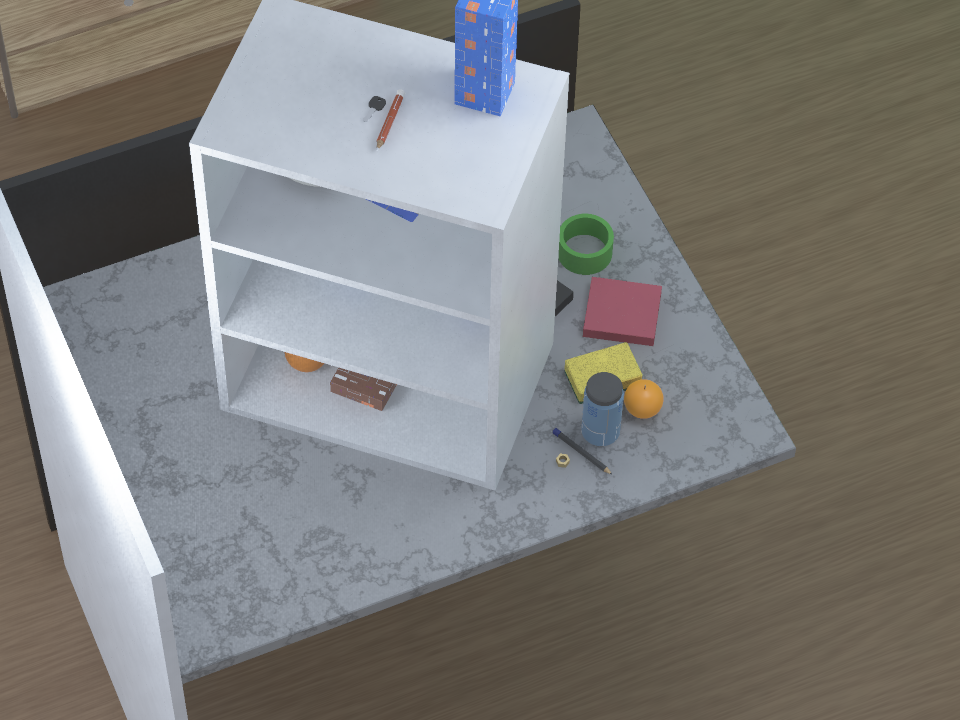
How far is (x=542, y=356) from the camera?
14.846 feet

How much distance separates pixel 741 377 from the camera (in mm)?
4565

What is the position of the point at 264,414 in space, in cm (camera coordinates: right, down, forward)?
(-34.7, 8.8, 449.2)

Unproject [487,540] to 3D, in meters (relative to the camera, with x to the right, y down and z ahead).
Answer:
(0.012, 0.284, 4.383)

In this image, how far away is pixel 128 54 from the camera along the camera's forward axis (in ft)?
19.992

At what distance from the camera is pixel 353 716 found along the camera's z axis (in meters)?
5.204

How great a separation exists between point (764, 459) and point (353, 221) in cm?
80.9

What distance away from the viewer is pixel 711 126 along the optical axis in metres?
6.018

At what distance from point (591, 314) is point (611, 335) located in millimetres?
49

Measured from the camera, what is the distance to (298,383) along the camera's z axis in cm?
452.7

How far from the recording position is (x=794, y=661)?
5.282 m

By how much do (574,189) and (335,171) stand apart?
0.931 meters

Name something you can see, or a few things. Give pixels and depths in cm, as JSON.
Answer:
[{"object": "box", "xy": [485, 53], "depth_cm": 388.2}, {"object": "sponge", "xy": [602, 362], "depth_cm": 453.9}]

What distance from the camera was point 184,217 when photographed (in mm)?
4817

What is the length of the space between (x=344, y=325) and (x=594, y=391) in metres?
0.409

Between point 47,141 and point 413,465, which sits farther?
point 47,141

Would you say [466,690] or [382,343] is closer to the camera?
[382,343]

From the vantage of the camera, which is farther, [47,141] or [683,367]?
[47,141]
